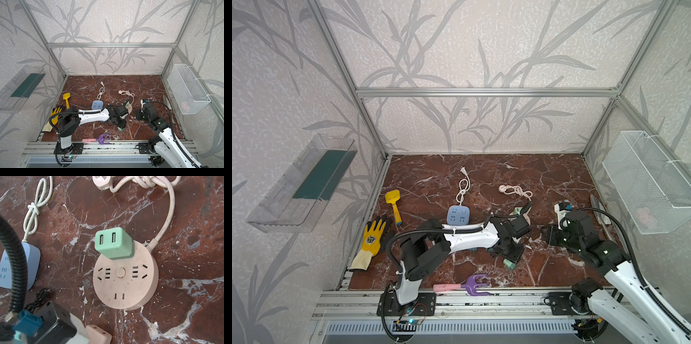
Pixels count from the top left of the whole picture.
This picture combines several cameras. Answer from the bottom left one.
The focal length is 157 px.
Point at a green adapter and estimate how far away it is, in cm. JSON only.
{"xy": [114, 243], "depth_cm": 19.6}
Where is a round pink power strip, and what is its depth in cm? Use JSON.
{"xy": [126, 281], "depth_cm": 22.8}
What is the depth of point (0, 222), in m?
0.085
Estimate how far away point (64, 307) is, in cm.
30.2
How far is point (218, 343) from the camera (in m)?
0.194
